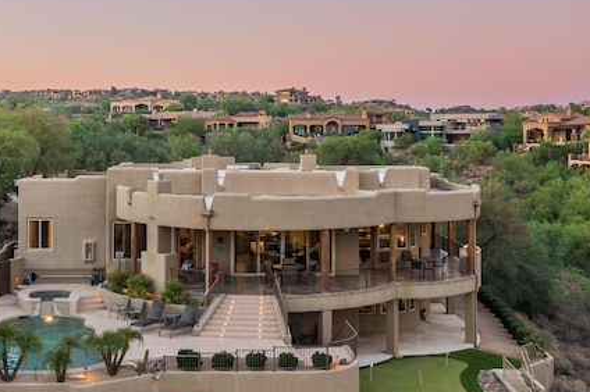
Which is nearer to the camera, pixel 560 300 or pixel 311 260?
pixel 311 260

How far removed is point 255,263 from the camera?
91.7 feet

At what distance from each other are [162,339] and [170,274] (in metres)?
4.68

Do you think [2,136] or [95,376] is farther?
[2,136]

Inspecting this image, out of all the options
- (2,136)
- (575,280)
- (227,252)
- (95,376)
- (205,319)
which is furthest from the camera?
(575,280)

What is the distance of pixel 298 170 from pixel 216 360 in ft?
53.0

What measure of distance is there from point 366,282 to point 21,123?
29.1 m

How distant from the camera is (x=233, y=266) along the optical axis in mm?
27755

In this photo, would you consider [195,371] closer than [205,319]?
Yes

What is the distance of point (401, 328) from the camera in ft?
93.5

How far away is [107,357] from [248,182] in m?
11.8

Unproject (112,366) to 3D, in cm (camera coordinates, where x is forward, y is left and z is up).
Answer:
(1903, 513, -478)

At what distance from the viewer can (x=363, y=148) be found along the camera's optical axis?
79281 millimetres

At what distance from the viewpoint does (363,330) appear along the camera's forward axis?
1109 inches

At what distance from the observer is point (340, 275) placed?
27.8 meters

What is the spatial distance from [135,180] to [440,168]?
54559mm

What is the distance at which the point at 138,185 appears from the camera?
31205 millimetres

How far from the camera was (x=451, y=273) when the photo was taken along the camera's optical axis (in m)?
28.5

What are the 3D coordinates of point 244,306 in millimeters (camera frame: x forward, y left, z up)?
(23925, 1781, -3865)

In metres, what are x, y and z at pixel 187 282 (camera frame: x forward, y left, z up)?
(27.18, 4.30, -3.47)

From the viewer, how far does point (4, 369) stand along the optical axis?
18.3 m

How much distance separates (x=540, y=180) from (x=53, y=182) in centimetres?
6182

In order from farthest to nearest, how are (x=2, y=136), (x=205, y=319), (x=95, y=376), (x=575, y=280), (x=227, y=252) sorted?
(x=575, y=280) > (x=2, y=136) > (x=227, y=252) > (x=205, y=319) > (x=95, y=376)
